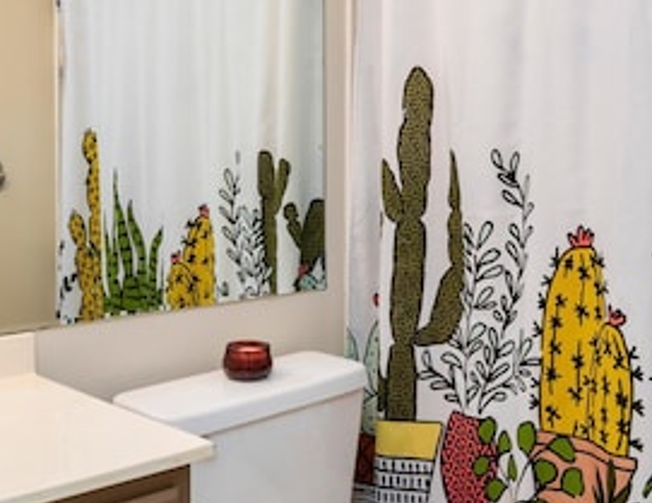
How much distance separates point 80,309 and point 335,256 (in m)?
0.72

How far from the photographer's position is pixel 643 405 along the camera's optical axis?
69.9 inches

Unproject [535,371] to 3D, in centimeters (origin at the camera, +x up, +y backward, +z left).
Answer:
(-25, -194, -44)

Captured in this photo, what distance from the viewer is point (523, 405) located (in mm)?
1957

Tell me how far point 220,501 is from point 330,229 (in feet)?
2.43

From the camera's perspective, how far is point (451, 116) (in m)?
2.02

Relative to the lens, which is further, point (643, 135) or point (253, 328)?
point (253, 328)

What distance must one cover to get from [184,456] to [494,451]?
951 mm

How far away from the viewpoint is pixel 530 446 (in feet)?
6.39

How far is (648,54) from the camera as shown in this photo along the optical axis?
67.3 inches

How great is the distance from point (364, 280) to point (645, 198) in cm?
73

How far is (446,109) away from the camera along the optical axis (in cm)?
203

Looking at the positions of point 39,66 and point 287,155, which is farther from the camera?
point 287,155

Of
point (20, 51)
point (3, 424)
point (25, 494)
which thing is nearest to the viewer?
point (25, 494)

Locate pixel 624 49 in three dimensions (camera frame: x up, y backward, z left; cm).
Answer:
(40, -174, -58)

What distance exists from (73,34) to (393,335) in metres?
1.01

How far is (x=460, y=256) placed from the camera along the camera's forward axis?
6.67ft

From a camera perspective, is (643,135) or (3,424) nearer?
(3,424)

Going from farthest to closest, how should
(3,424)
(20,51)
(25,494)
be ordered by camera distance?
(20,51)
(3,424)
(25,494)

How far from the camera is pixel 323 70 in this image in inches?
84.6

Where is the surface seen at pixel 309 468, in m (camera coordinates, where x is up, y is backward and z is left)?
(-0.44, -1.90, 0.04)

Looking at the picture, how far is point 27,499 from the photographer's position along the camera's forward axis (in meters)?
1.09

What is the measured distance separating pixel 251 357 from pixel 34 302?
0.45 m
